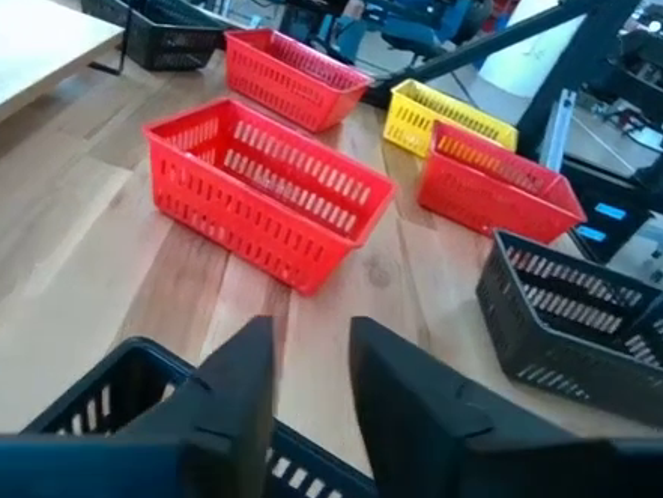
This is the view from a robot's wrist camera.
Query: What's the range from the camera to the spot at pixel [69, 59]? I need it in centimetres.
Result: 35.4
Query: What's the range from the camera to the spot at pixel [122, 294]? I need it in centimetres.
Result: 25.7
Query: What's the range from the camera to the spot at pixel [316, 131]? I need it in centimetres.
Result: 54.5
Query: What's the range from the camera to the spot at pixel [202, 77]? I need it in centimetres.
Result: 55.5
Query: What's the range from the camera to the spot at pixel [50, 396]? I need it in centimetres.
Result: 19.6
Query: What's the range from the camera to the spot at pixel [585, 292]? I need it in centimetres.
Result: 40.6
